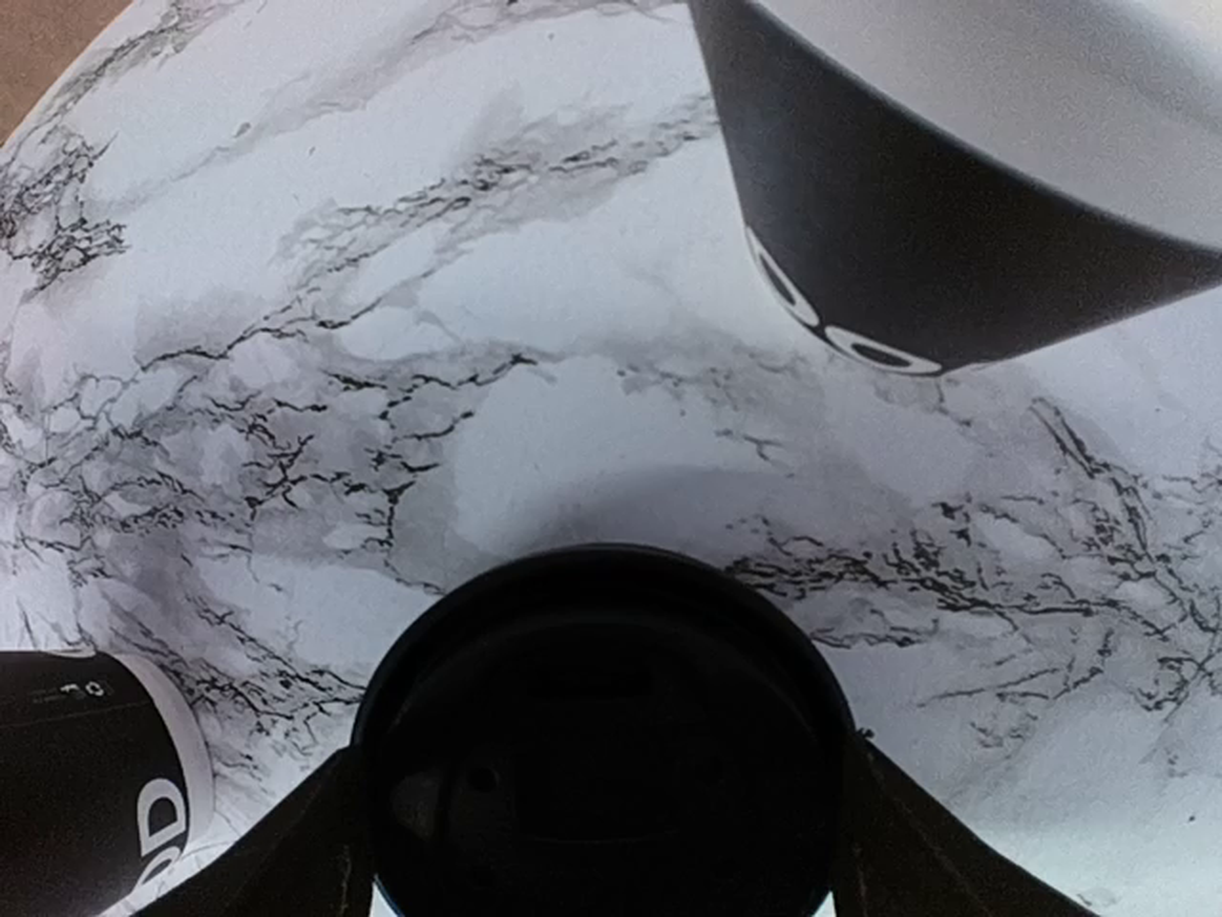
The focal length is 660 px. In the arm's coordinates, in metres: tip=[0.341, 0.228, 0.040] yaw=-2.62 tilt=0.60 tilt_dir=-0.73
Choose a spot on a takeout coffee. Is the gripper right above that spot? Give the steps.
Takeout coffee: at (92, 788)
Where the gripper would land: (603, 787)
Offset right in the picture ≈ -0.112 m
Offset up in the picture ≈ -0.020 m
Picture right, in the arm's axes = (cos(yaw), sin(yaw)) = (cos(-2.62), sin(-2.62)) = (-0.867, -0.498)
Picture up, in the arm's axes = (-sin(yaw), cos(yaw)) = (0.498, -0.867)
Move = offset right × picture right + offset up × picture up = -0.112 × (-0.867, -0.498) + (-0.020) × (0.498, -0.867) = (0.087, 0.073) m
New position = tip + move = (0.341, 0.228) + (0.087, 0.073) = (0.428, 0.301) m
Distance to move = √(0.087² + 0.073²) = 0.114 m
Lined up (within 0.02 m)? 0.114 ≥ 0.02, so no
